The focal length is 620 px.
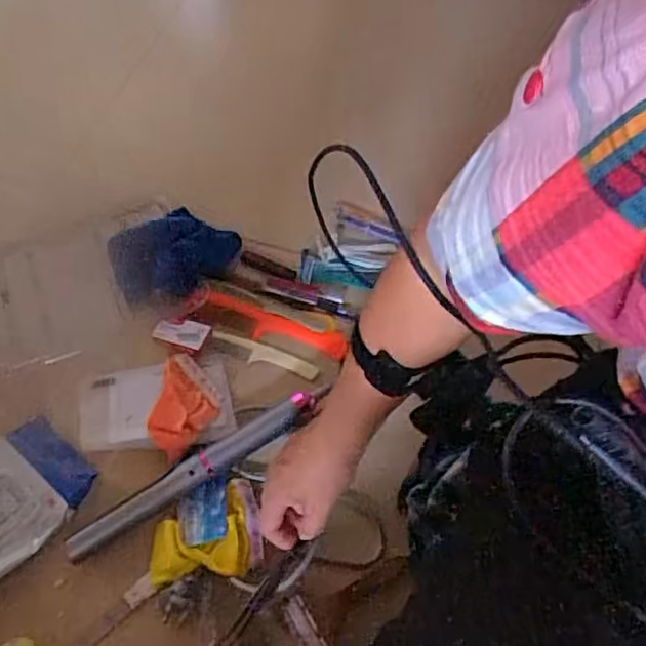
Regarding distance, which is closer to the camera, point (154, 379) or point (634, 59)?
point (634, 59)

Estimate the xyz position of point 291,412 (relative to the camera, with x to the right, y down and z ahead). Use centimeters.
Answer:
(-3.7, 10.0, 68.6)

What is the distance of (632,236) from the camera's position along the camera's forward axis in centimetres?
22.7

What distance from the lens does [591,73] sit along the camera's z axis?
0.21 m

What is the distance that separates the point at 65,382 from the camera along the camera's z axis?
2.382 ft

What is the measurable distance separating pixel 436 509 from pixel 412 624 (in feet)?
0.38

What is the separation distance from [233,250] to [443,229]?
503 millimetres

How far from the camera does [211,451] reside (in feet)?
2.18

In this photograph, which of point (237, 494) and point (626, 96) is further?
point (237, 494)

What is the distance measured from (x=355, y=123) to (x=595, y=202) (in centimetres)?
86.5

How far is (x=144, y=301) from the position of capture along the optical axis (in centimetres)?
78.1

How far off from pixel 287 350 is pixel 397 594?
12.09 inches

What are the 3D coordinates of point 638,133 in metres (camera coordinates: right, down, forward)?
(0.094, -0.057, 0.194)

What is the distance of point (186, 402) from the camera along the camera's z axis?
70.6cm

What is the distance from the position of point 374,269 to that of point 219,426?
302 mm

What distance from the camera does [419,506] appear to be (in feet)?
2.17

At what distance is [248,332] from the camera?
0.79 meters

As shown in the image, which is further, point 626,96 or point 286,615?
point 286,615

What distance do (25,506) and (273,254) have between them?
0.45 metres

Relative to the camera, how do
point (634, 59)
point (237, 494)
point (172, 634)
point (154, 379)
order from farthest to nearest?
point (154, 379) > point (237, 494) > point (172, 634) > point (634, 59)

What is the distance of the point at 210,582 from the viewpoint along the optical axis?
1.964 ft

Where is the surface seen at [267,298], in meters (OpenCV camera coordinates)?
(-0.076, -0.031, 0.817)

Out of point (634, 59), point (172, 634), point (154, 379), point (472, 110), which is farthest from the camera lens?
point (472, 110)
